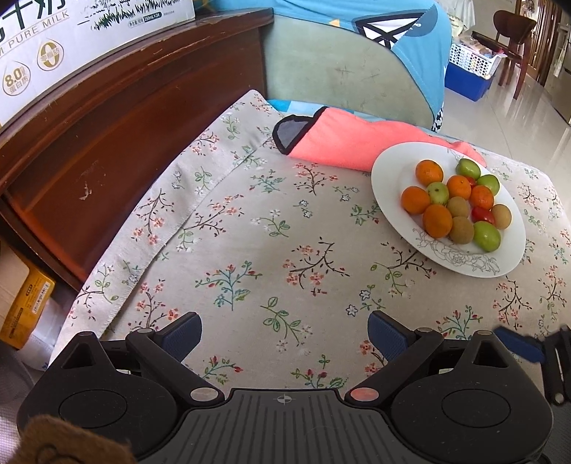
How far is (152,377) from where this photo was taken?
6.8 centimetres

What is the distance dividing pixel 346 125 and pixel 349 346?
27.1cm

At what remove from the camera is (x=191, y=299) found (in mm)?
224

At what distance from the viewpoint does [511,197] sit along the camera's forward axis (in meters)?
0.269

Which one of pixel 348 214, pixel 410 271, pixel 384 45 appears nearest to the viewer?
pixel 410 271

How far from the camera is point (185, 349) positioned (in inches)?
4.47

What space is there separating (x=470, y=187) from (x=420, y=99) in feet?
0.688

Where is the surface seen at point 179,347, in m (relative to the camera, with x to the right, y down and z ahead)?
(-0.048, 0.051, 0.108)

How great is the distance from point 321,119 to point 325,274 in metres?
0.210

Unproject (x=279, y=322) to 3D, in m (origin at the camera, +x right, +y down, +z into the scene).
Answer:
(-0.004, 0.072, 0.208)

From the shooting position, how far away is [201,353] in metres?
0.193

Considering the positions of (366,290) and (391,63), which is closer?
(366,290)

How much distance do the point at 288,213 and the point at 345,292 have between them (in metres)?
0.101

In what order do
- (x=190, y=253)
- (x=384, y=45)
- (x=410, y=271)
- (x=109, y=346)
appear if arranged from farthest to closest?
(x=384, y=45)
(x=190, y=253)
(x=410, y=271)
(x=109, y=346)

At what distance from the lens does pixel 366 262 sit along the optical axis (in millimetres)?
238

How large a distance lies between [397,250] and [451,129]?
1175mm

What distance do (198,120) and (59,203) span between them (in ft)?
0.683

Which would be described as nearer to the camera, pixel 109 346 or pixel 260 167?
pixel 109 346

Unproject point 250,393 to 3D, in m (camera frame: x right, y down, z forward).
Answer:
(-0.009, 0.039, 0.058)

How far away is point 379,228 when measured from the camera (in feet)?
0.856

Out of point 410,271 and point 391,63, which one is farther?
point 391,63

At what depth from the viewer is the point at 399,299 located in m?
0.214

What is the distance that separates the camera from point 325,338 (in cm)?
19.8
